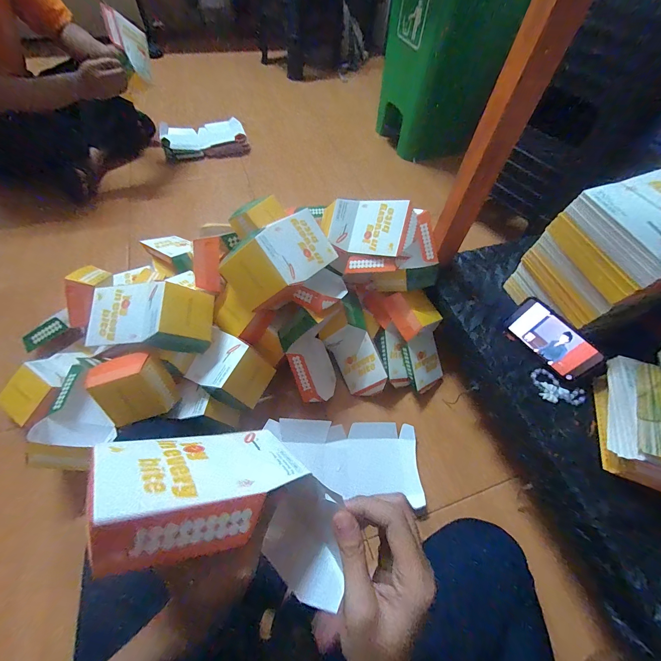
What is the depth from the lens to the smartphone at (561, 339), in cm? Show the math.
Opposite edges: (517, 308), (589, 370)
Physical span across the view ≈ 17.9 cm
Span in pixels = sqrt((589 - 517)^2 + (370 - 308)^2) = 95 px
Focal length ≈ 300 px
Depth = focal length * physical span / span in pixels = 300 * 17.9 / 95 = 56.5 cm
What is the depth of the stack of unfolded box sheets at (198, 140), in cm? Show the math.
Opposite edges: (160, 143), (246, 136)
Physical span across the view ≈ 34.3 cm
Span in pixels = sqrt((246 - 160)^2 + (143 - 136)^2) = 86 px
Depth = focal length * physical span / span in pixels = 300 * 34.3 / 86 = 119.7 cm
